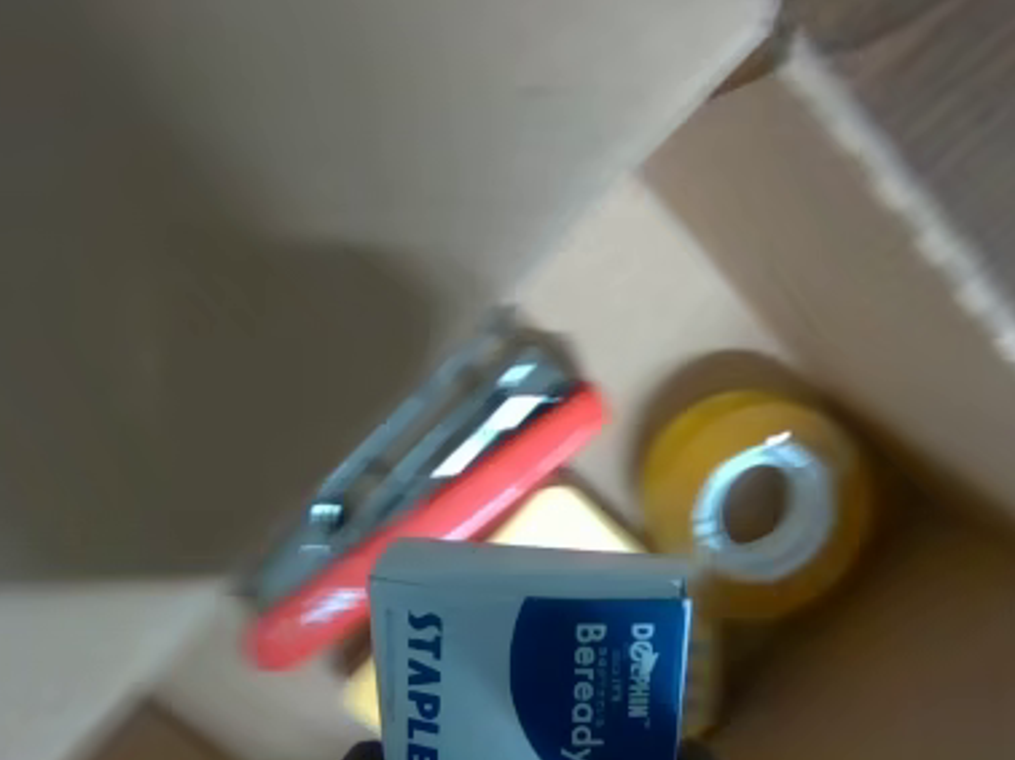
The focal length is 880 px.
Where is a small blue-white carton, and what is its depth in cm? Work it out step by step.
Pixel: (530, 637)
Edge pixels: (385, 750), (675, 750)
Size in the image = 675 − 385 = 290 px
True size ≈ 2.6 cm
Depth = focal length × true size / size in the image = 880 × 2.6 / 290 = 7.9 cm
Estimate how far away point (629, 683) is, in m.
0.08
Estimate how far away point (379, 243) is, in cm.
10.8
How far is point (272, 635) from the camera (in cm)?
20.2
